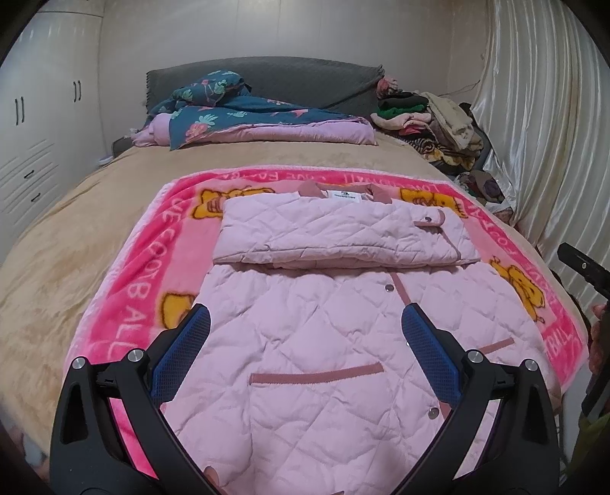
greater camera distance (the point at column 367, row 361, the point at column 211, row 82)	the point at column 211, row 82
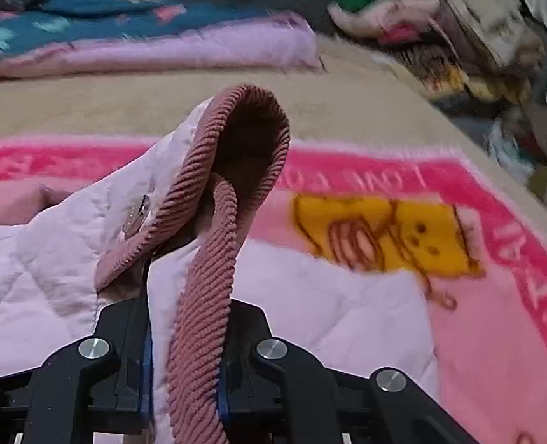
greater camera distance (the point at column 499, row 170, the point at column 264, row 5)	the point at column 264, row 5
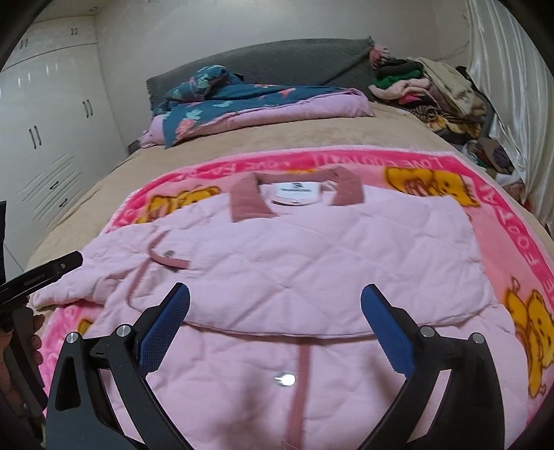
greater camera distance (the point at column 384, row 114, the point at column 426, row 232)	the point at column 384, row 114
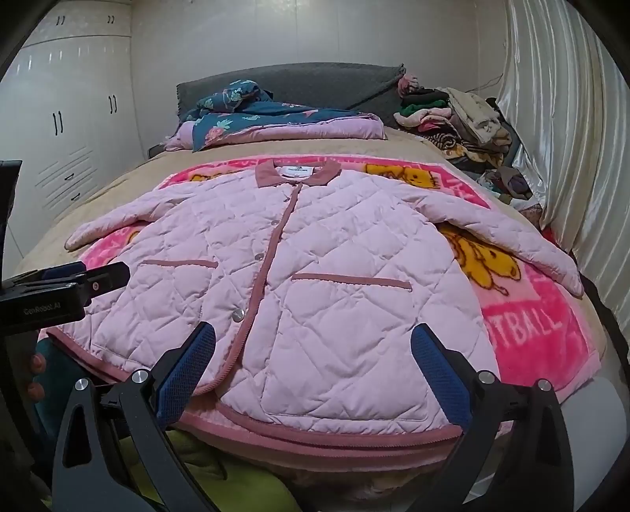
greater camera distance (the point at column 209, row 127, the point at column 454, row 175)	the point at column 209, row 127
